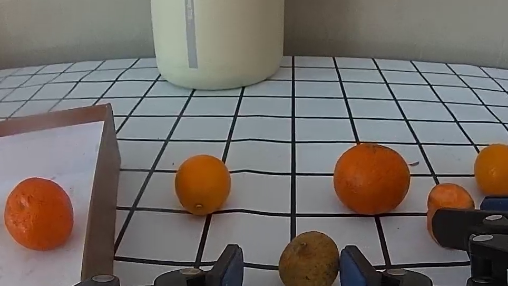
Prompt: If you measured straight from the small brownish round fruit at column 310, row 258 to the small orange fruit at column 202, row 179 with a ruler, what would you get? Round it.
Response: 3 in

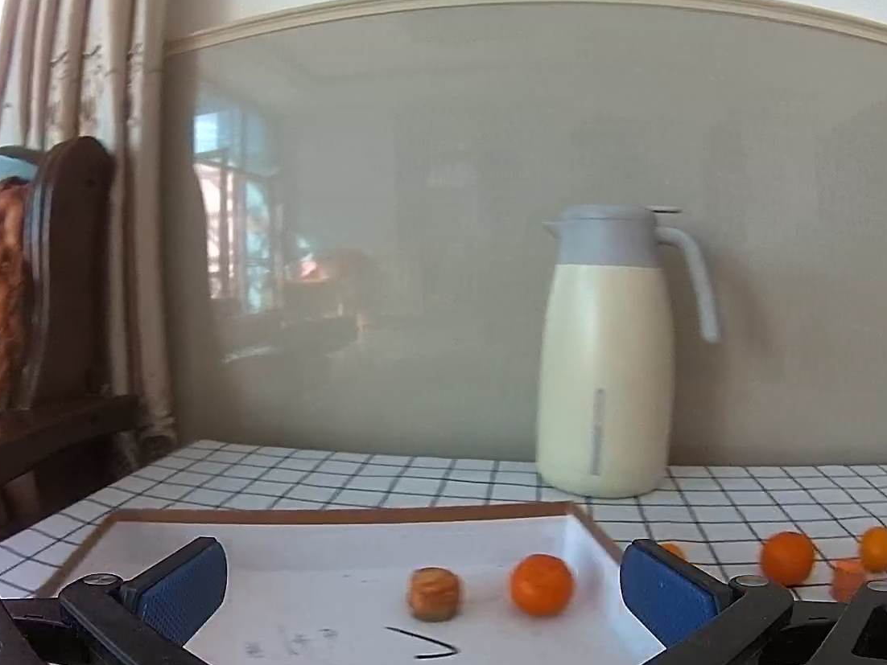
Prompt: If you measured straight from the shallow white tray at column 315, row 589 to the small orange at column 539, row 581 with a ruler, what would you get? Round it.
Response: 6 in

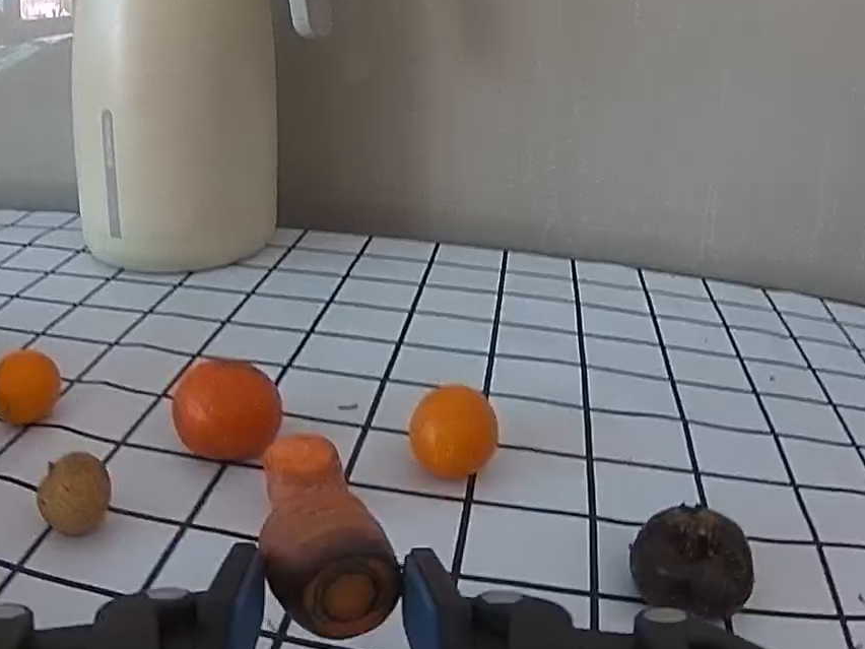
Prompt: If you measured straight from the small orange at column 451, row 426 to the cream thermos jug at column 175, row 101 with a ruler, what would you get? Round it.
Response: 10 in

